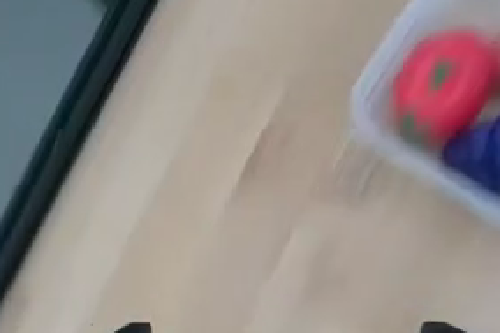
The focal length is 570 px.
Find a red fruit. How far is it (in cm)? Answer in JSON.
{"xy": [448, 74], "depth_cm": 29.3}
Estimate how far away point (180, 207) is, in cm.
37.6
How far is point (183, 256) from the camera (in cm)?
37.1
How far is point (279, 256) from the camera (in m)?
0.356
